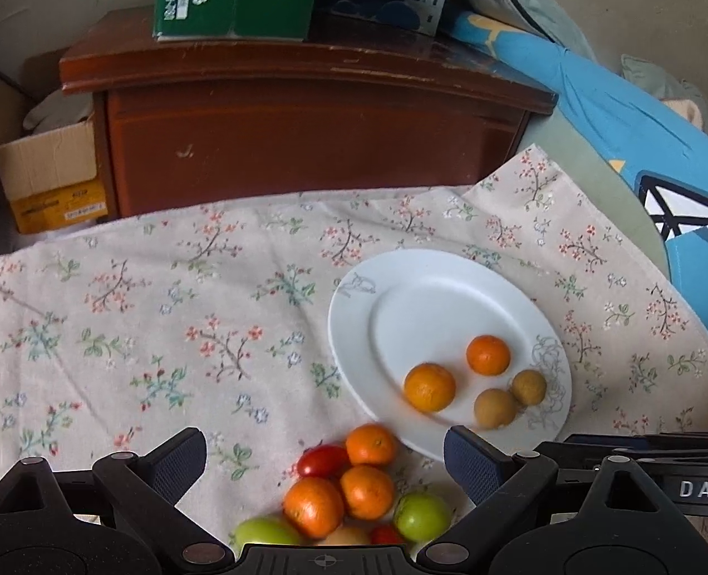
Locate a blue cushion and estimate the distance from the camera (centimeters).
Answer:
(660,170), 31.9 centimeters

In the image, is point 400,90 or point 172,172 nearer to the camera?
point 172,172

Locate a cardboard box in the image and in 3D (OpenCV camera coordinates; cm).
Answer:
[47,170], at (-33.7, -14.3, 35.9)

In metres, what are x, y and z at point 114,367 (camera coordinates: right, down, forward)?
(-0.160, 0.051, 0.243)

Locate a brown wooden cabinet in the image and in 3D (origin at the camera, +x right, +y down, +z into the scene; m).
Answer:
(303,132), at (-0.044, -0.140, 0.354)

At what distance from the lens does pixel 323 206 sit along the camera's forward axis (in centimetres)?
40.0

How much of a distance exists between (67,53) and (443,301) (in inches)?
14.65

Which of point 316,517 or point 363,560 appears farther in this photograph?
point 316,517

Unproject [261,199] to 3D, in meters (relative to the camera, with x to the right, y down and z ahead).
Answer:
(-0.086, -0.085, 0.382)

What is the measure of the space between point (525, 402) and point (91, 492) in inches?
10.97

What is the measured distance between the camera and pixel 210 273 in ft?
1.044

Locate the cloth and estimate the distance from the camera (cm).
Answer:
(131, 327), 26.9 cm

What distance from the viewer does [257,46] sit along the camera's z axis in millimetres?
264

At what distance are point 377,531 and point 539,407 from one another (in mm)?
160

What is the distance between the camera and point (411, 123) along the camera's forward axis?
0.390 metres

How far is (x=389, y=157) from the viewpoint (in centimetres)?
41.5

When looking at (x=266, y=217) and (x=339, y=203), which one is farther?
(x=339, y=203)

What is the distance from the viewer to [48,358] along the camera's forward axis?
0.757ft

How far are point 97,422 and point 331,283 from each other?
0.210 meters

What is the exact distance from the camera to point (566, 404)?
0.943ft

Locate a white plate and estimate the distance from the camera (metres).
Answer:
(437, 281), 0.365 metres

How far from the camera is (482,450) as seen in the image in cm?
11.2
